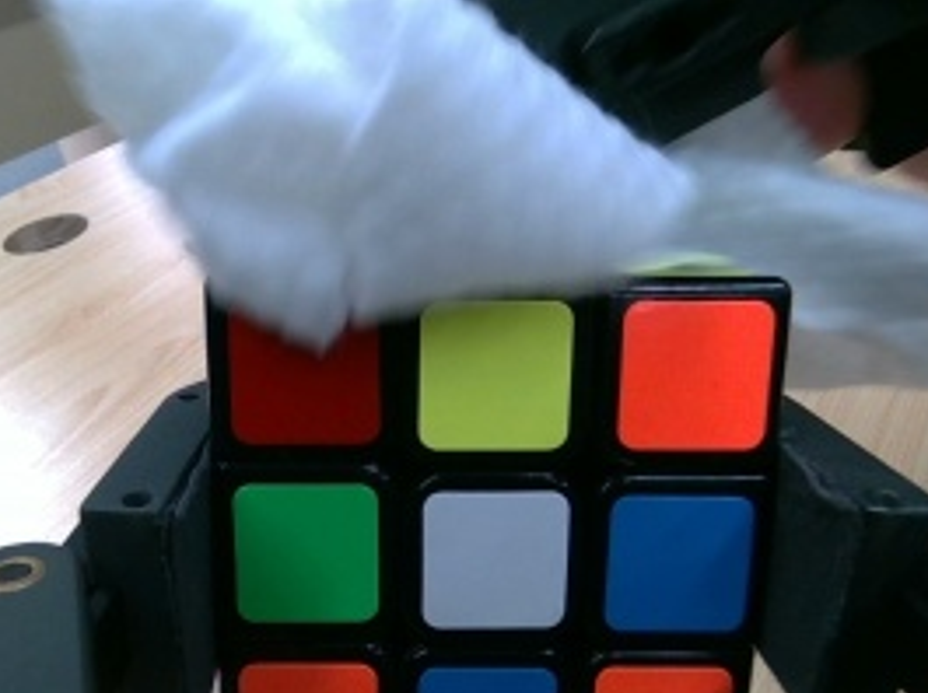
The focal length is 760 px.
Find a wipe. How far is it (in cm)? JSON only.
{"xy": [404, 145], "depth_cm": 8.2}
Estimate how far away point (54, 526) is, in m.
0.25
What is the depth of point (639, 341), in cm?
7.8
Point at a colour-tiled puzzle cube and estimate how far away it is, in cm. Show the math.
Pixel: (495, 551)
Edge pixels: (215, 537), (765, 537)
Apparent size = 765 - 215 = 550 px
True size ≈ 5.9 cm
Depth = focal length · true size / apparent size = 760 · 5.9 / 550 = 8.2 cm
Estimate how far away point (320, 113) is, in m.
0.08
